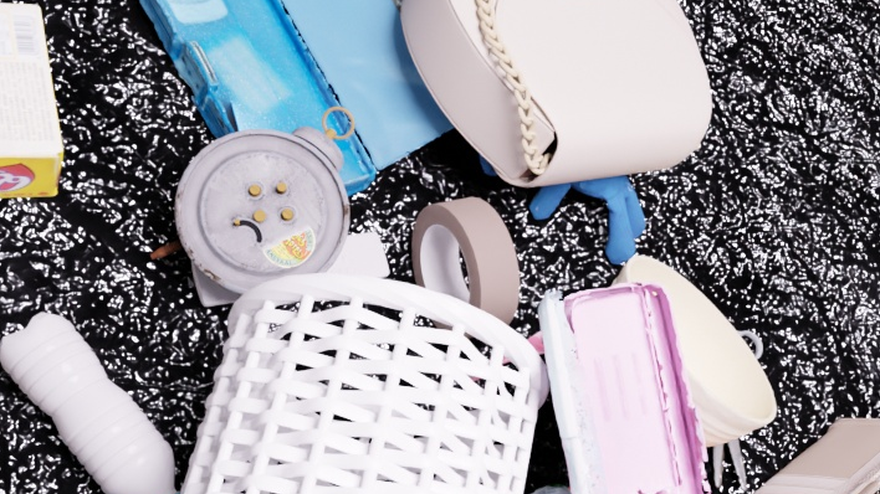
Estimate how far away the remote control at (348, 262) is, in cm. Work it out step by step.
Edge pixels: (194, 285), (386, 252)
Actual size parallel to the image plane ≈ 13.0 cm
Apparent size = √((386 − 194)² + (285 − 252)²) = 195 px
Focal length ≈ 1140 px
Depth = focal length × actual size ÷ apparent size = 1140 × 13.0 ÷ 195 = 76.0 cm
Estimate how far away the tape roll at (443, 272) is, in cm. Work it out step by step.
Edge pixels: (478, 197), (478, 308)
Actual size parallel to the image plane ≈ 7.5 cm
Apparent size = 308 − 197 = 111 px
Depth = focal length × actual size ÷ apparent size = 1140 × 7.5 ÷ 111 = 77.0 cm
